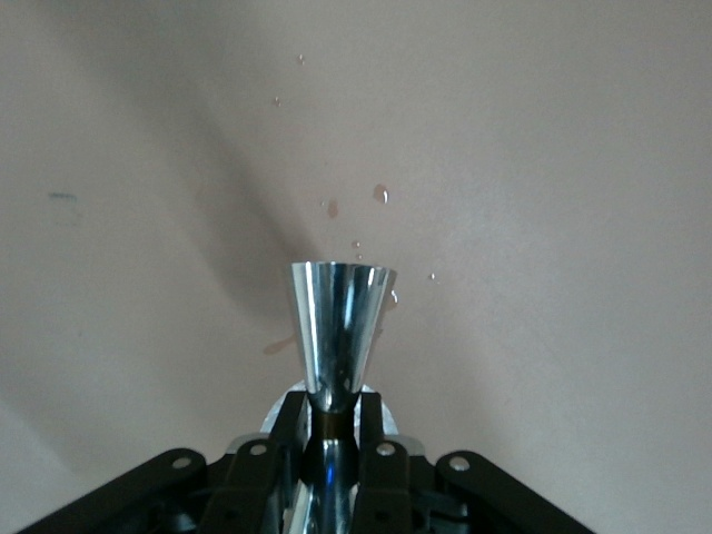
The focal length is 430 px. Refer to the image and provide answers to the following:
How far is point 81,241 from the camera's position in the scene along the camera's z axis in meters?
0.32

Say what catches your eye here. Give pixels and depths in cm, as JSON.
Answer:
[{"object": "silver jigger", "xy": [339, 323], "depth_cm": 12.8}]

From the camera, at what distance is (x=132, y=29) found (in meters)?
0.27

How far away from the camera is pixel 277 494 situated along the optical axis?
0.11 meters

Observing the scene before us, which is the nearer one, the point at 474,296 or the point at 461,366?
the point at 474,296

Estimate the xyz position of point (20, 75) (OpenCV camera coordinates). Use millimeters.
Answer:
(-217, -126, 275)

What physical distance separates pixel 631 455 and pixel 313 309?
447mm

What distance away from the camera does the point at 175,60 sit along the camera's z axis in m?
0.27

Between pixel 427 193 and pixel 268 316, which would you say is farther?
pixel 268 316

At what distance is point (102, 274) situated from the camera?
13.17 inches

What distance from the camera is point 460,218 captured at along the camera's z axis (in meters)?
0.32

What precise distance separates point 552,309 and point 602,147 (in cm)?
13.1

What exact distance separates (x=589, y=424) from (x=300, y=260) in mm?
316

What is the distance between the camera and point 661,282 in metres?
0.35

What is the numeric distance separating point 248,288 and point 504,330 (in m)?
0.21

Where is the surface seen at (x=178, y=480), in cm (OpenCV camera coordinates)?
(-4.4, 5.1, 10.4)

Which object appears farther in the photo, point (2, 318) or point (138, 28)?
point (2, 318)

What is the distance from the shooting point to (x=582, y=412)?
40.2 centimetres
